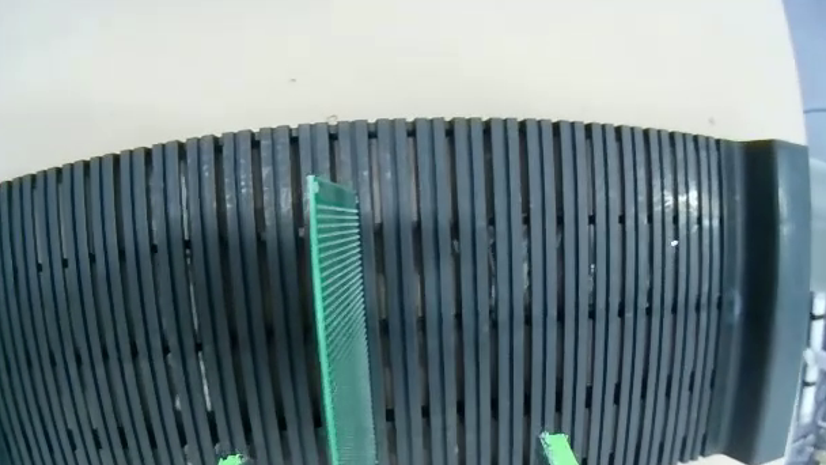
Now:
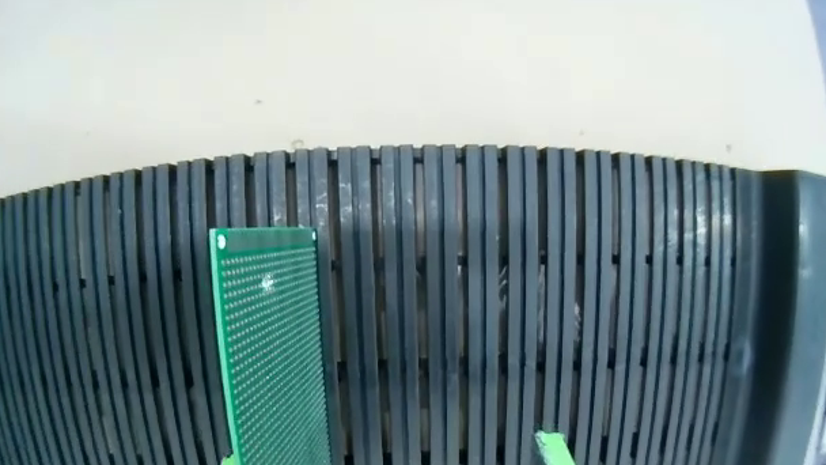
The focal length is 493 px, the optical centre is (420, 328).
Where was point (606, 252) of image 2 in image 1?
[613, 212]
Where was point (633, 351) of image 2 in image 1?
[640, 301]
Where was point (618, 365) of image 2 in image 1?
[627, 314]
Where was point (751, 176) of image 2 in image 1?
[734, 146]
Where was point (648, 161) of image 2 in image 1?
[645, 132]
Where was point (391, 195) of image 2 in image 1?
[426, 163]
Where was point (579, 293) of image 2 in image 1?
[592, 249]
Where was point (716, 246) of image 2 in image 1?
[706, 207]
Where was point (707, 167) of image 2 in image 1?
[695, 138]
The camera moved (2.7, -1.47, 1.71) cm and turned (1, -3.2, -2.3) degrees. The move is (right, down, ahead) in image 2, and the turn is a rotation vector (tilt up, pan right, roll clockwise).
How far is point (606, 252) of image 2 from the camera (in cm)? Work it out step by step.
Same point in image 1: (613, 212)
Lens distortion: too large to triangulate
Estimated depth ~ 18.9 cm
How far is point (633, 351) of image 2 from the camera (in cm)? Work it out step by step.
Same point in image 1: (640, 301)
Lens distortion: too large to triangulate
Estimated depth ~ 19.9 cm
